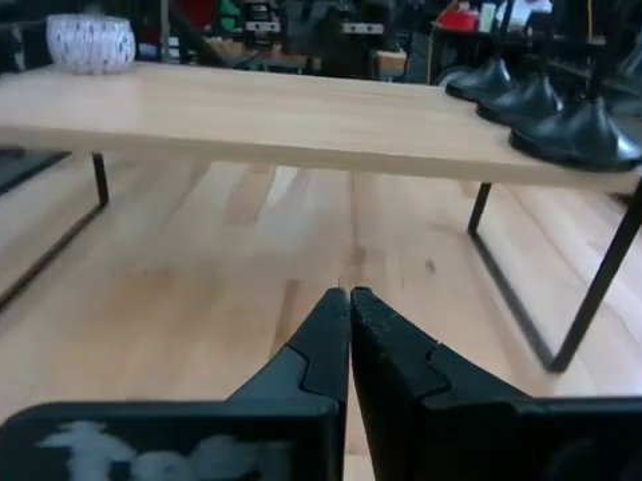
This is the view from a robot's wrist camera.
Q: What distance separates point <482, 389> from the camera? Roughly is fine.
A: ~6 centimeters
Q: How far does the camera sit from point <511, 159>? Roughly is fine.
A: ~23 centimeters
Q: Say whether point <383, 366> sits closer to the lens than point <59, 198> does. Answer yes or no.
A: yes
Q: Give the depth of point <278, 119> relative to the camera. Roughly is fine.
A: ~26 centimeters
